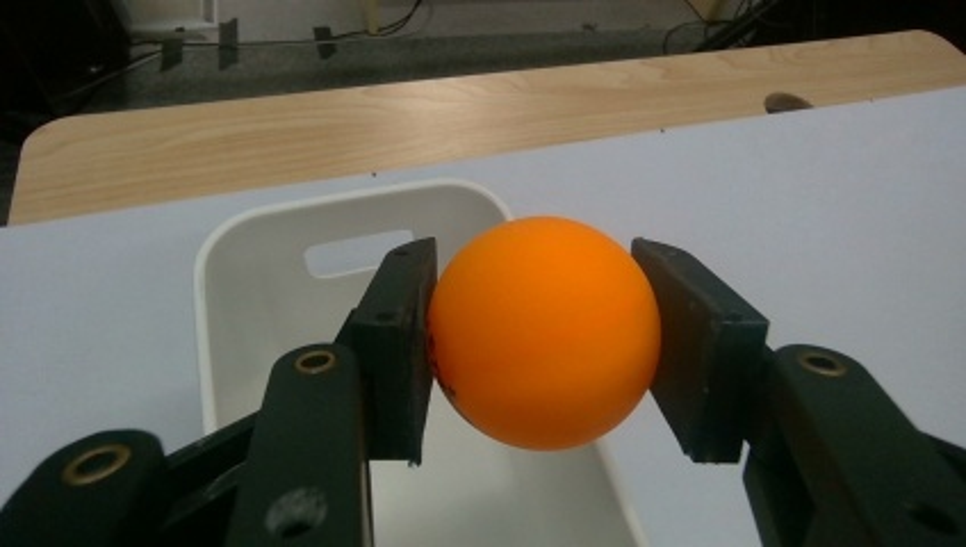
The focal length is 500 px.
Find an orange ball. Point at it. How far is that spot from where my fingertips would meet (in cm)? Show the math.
Where the fingertips would meet: at (527, 282), depth ~ 11.2 cm
Orange ball: at (545, 320), depth ~ 7.9 cm
Forward = object depth - fingertip depth = 7.9 - 11.2 = -3.3 cm
Right of the fingertips ~ 0.0 cm
Down from the fingertips ~ 0.5 cm
Total distance = sqrt(forward**2 + right**2 + down**2) = sqrt((-3.3)**2 + 0.0**2 + 0.5**2) = 3.3 cm
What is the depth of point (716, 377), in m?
0.07
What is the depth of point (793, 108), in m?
0.42
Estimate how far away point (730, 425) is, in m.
0.08
